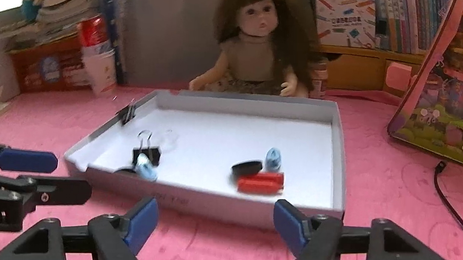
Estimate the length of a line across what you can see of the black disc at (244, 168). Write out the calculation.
Physical size: about 3.3 cm
Edge pixels: (231, 171), (262, 166)
Size in the image = sqrt((262 - 231)^2 + (171 - 166)^2) = 31 px
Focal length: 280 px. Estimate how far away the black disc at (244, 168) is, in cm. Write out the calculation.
Depth = focal length * physical size / size in the image = 280 * 3.3 / 31 = 29.8 cm
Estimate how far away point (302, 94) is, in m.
0.428
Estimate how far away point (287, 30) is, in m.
0.420
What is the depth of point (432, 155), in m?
0.292
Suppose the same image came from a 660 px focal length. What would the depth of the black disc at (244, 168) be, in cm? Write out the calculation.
Depth = focal length * physical size / size in the image = 660 * 3.3 / 31 = 70.3 cm
